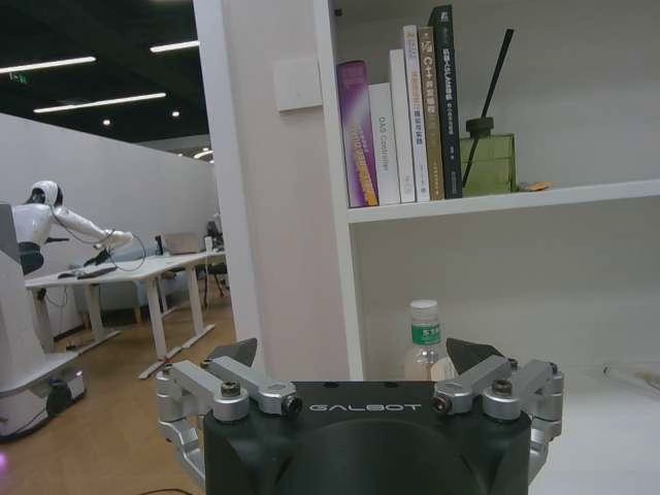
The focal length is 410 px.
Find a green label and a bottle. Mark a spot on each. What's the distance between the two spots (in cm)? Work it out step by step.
Green label: at (425, 334), depth ≈ 56.5 cm
Bottle: at (427, 361), depth ≈ 56.3 cm
Difference across the image ≈ 3.7 cm
Depth difference = 56.5 - 56.3 = 0.2 cm
Straight-line distance = √(difference across the image² + depth difference²) = √(3.7² + 0.2²) = 3.7 cm
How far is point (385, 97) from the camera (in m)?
0.565
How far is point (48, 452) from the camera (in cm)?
206.0
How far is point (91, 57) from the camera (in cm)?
574.3
